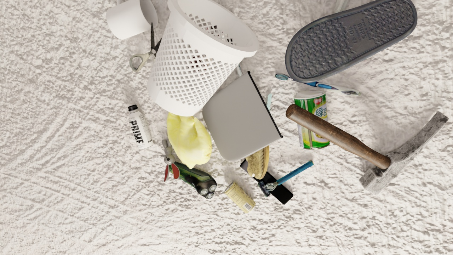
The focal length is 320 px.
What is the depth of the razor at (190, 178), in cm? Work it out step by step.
Edges: (166, 165), (215, 190)
Real size across the line of sight ≈ 14.1 cm
Apparent size = √((215 - 166)² + (190 - 165)²) = 55 px
Depth = focal length × real size / apparent size = 320 × 14.1 / 55 = 82.0 cm
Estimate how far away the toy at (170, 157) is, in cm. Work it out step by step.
Edges: (163, 139), (165, 180)
Real size across the line of sight ≈ 10.8 cm
Apparent size = √((165 - 163)² + (180 - 139)²) = 41 px
Depth = focal length × real size / apparent size = 320 × 10.8 / 41 = 84.3 cm
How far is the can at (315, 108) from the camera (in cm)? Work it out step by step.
Edges: (309, 90), (314, 148)
Real size across the line of sight ≈ 12.9 cm
Apparent size = √((314 - 309)² + (148 - 90)²) = 58 px
Depth = focal length × real size / apparent size = 320 × 12.9 / 58 = 71.2 cm
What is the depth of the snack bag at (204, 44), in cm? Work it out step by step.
Edges: (184, 32), (224, 60)
Real size across the line of sight ≈ 11.2 cm
Apparent size = √((224 - 184)² + (60 - 32)²) = 49 px
Depth = focal length × real size / apparent size = 320 × 11.2 / 49 = 73.1 cm
